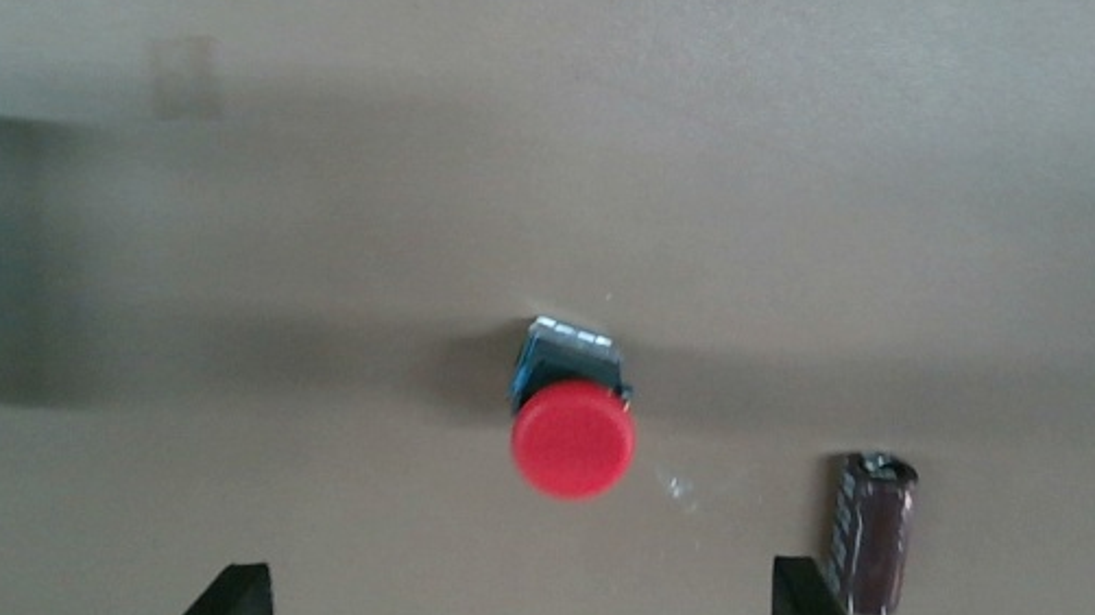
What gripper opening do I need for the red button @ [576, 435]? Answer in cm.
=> about 3.7cm
